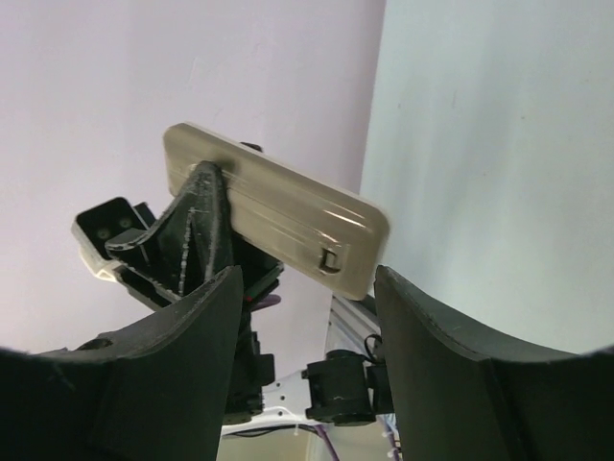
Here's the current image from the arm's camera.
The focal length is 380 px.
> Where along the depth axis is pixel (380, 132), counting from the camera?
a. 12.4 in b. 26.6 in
b
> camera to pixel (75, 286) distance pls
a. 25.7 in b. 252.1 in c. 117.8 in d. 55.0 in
a
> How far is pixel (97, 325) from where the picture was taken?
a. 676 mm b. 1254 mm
a
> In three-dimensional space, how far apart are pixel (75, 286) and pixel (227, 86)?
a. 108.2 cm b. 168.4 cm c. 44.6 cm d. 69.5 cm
c
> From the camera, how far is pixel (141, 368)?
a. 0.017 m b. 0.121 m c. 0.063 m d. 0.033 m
c
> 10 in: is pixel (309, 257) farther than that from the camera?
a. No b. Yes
a
